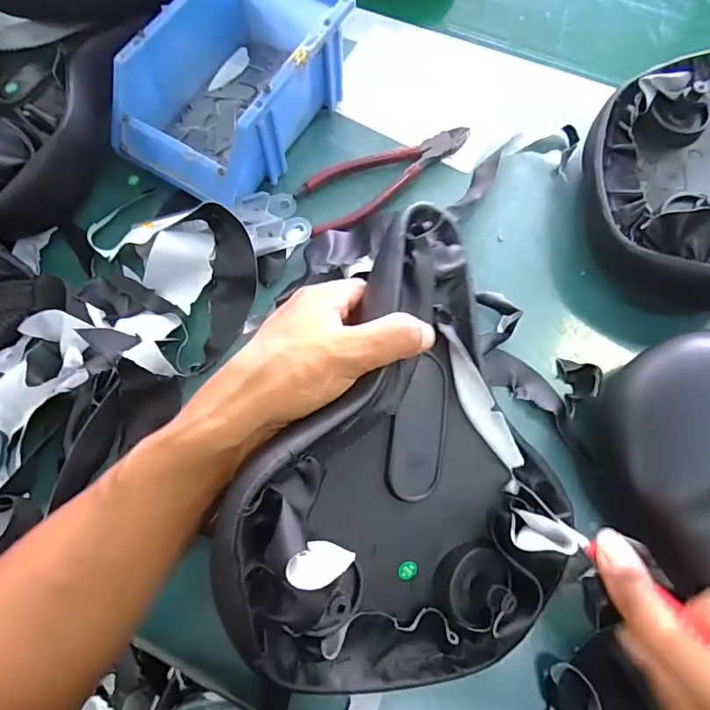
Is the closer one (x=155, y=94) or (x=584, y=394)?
(x=584, y=394)

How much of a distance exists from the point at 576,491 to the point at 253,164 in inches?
12.76

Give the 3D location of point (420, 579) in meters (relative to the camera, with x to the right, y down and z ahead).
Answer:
(0.034, 0.118, 0.261)

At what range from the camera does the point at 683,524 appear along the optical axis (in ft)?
0.897

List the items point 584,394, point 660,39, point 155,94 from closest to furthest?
point 584,394 → point 155,94 → point 660,39

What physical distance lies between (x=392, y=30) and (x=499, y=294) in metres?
0.282

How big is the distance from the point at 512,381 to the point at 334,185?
20.8cm

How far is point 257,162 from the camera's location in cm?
36.9

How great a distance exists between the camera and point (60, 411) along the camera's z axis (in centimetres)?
31.5

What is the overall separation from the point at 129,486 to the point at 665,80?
42.9 centimetres

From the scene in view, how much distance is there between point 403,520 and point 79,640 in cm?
15.7

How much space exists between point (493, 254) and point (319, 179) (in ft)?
0.489

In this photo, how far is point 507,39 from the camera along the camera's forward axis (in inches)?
17.96

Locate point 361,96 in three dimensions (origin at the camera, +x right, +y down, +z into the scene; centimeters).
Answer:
(0.5, -23.0, 43.0)

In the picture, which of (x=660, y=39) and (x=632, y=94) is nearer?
(x=632, y=94)

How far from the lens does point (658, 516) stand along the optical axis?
0.920ft

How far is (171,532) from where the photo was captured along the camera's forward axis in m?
0.230

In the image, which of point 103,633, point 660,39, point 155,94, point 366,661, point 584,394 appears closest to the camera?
point 103,633

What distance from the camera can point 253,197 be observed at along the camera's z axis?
0.387 meters

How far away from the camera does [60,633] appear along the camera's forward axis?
0.203 metres

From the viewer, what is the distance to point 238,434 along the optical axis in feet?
0.713

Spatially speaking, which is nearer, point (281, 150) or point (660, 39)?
point (281, 150)

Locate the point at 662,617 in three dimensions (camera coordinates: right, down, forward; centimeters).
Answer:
(12.4, 10.6, 20.6)
